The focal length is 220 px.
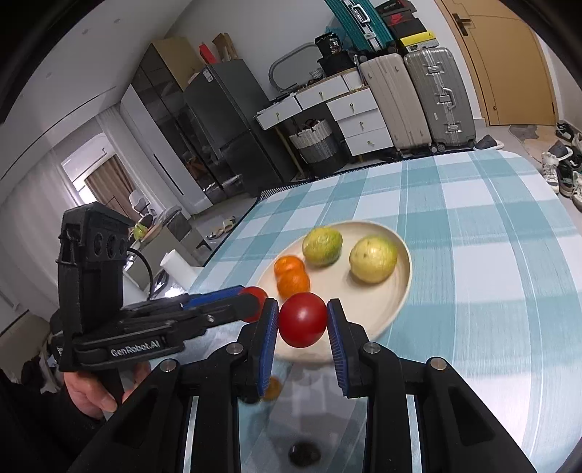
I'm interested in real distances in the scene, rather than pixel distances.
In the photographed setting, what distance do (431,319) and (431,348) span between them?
0.027 metres

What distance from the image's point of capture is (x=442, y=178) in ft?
0.956

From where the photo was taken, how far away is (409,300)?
19.0 cm

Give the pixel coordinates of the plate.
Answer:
(398,291)

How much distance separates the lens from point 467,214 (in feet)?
0.721

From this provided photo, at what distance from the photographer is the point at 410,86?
101.5 centimetres

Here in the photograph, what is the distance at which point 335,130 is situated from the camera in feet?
5.335

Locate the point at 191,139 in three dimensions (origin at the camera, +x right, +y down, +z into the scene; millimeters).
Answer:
(-1309, -1335, 2186)

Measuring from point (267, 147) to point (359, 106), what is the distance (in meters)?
0.856

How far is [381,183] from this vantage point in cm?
36.2

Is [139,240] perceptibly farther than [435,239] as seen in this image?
Yes

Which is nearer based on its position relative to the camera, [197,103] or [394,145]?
[394,145]

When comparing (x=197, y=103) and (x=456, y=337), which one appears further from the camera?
(x=197, y=103)

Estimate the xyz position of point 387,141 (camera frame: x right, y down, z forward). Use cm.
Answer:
(61.0, -78.4, 136.8)

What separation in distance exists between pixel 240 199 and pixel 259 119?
0.978 meters

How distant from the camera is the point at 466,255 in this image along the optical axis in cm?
18.7

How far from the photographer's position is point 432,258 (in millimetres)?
208

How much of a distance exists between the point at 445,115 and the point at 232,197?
240.0 cm
